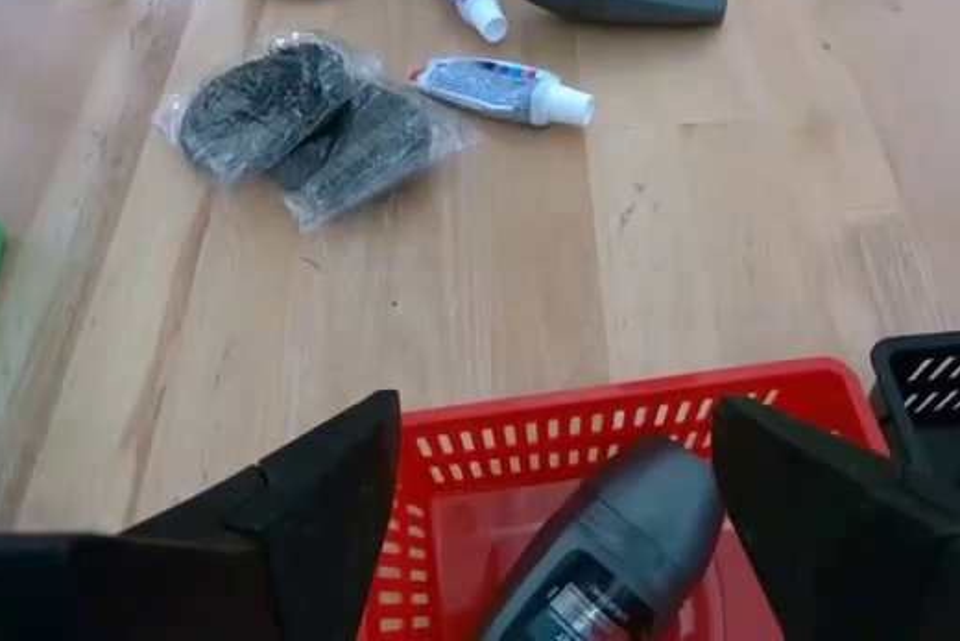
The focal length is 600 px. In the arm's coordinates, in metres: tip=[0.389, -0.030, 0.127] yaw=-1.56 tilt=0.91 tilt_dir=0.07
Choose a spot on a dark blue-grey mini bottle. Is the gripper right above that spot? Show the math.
Dark blue-grey mini bottle: pixel (612, 549)
Going straight down, the gripper lands at: (551, 514)
Offset right in the image ≈ 0.016 m
Offset up in the image ≈ -0.012 m
Image right, in the arm's axes = (cos(yaw), sin(yaw)) = (cos(-1.56), sin(-1.56)) = (0.011, -1.000)
Image up, in the arm's axes = (-sin(yaw), cos(yaw)) = (1.000, 0.011)
Move = offset right × image right + offset up × image up = 0.016 × (0.011, -1.000) + (-0.012) × (1.000, 0.011) = (-0.012, -0.016) m
New position = tip + move = (0.389, -0.030) + (-0.012, -0.016) = (0.377, -0.046) m
Distance to move = √((-0.012)² + (-0.016)²) = 0.02000 m
Lined up (within 0.02 m)? 0.02000 ≥ 0.02, so no
